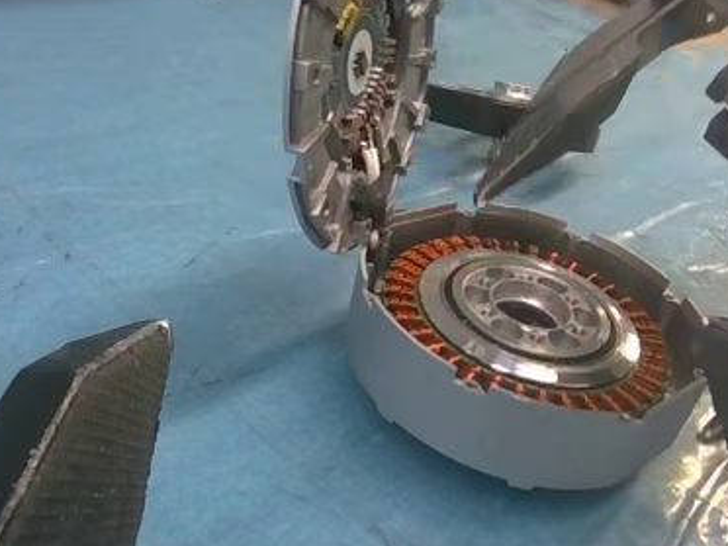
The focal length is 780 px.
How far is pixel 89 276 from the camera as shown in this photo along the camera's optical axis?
0.725 feet

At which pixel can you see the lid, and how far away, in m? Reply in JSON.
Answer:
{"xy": [359, 44], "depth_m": 0.170}

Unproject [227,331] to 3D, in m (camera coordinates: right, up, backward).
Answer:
(-0.037, -0.016, -0.213)

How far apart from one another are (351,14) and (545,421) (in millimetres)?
96

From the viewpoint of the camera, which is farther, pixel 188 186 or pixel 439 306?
pixel 188 186

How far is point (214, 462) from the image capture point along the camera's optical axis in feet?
0.572

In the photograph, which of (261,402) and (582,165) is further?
(582,165)

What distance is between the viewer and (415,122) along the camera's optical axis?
8.27 inches

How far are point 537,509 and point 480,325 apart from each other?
4.5cm

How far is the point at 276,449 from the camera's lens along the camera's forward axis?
0.182 metres

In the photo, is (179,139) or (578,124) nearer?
(578,124)

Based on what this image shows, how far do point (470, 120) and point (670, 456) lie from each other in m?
0.158

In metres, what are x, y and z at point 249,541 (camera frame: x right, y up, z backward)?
(-0.024, -0.056, -0.160)

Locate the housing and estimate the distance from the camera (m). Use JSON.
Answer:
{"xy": [515, 359], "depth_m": 0.183}

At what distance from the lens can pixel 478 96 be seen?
12.15 inches

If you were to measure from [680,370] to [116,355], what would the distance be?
16.1cm

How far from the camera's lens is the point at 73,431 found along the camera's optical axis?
72 millimetres

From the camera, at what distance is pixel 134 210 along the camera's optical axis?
0.254 metres

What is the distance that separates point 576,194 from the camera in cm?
33.5
